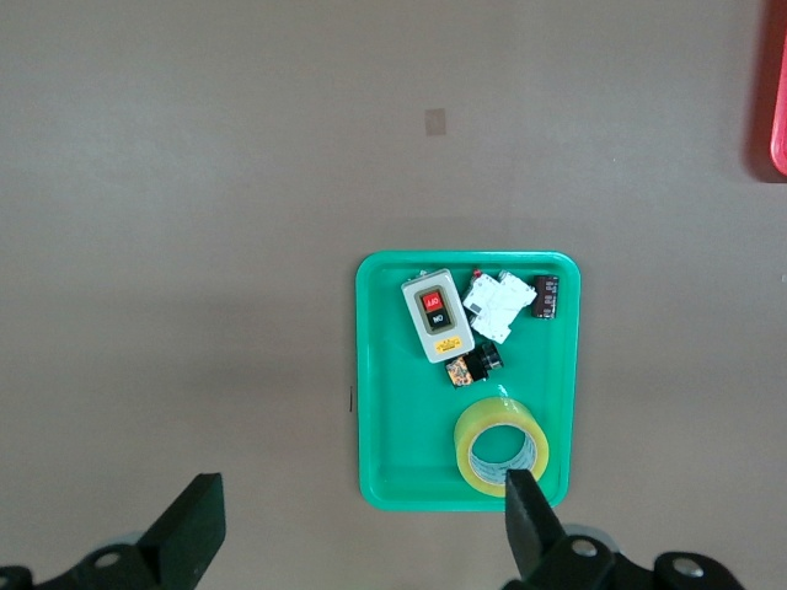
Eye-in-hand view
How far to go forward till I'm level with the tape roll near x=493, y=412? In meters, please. Projected onto the approach axis, the distance from the fingertips to the tape roll near x=493, y=412 comes to 0.398 meters.
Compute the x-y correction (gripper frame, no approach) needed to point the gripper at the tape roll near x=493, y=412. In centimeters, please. To center the tape roll near x=493, y=412 on the tool axis, the gripper moves 12.5 centimeters to the right and 10.7 centimeters down.
